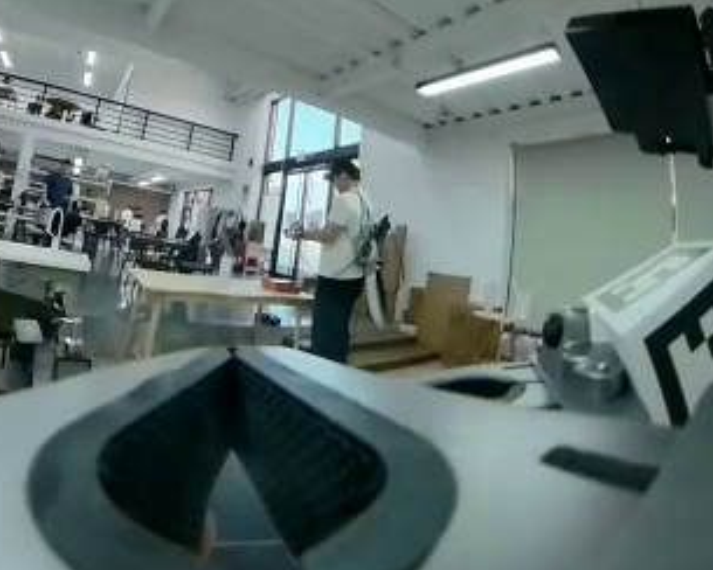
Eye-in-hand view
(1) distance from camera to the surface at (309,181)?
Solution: 3758 mm
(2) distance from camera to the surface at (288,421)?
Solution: 90 mm
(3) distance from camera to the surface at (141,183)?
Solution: 3050 mm
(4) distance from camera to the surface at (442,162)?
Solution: 3917 mm
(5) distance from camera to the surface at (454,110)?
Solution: 3532 mm
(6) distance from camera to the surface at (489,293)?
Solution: 3665 mm
